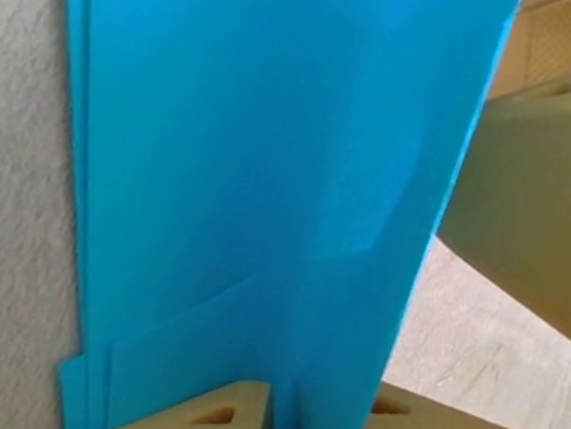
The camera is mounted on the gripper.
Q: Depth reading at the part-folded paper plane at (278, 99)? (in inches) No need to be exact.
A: Around 3 inches.
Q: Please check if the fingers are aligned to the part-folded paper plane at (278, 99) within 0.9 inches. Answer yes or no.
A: no
